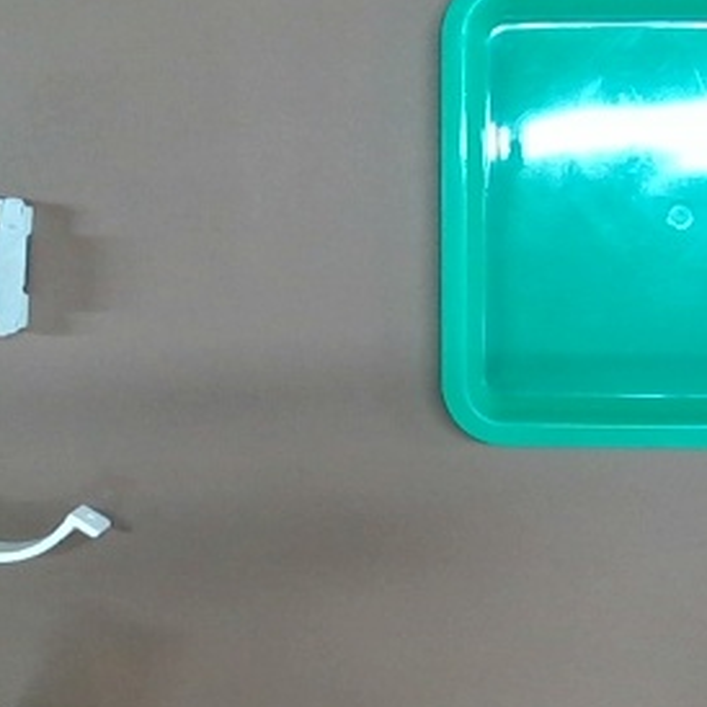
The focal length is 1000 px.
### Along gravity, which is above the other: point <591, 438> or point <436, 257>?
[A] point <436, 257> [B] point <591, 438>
B

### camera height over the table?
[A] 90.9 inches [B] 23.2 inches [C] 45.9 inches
B

